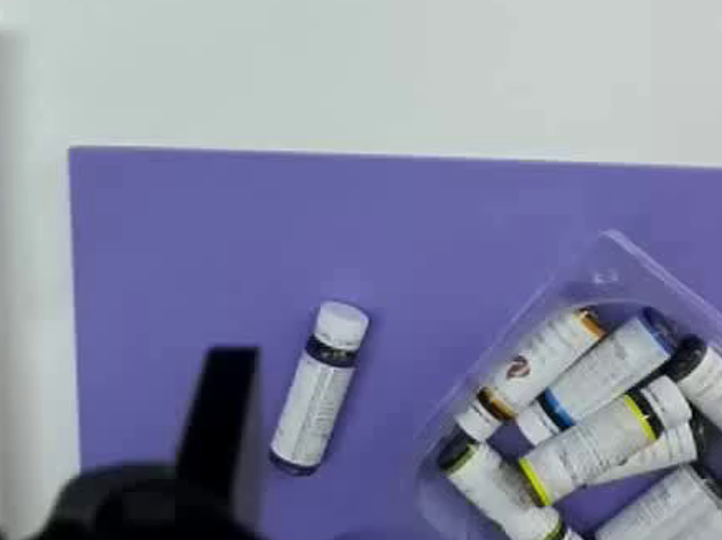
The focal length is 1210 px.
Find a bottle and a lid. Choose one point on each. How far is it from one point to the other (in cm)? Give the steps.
Bottle: at (319, 383), depth ≈ 52.8 cm
Lid: at (341, 322), depth ≈ 52.4 cm
Gap in the image plane ≈ 2.8 cm
Depth gap = 52.8 − 52.4 = 0.4 cm
Total distance = √(gap in the image plane² + depth gap²) = √(2.8² + 0.4²) = 2.8 cm
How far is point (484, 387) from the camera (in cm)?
53.5
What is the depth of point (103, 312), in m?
0.545
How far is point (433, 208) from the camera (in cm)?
53.0
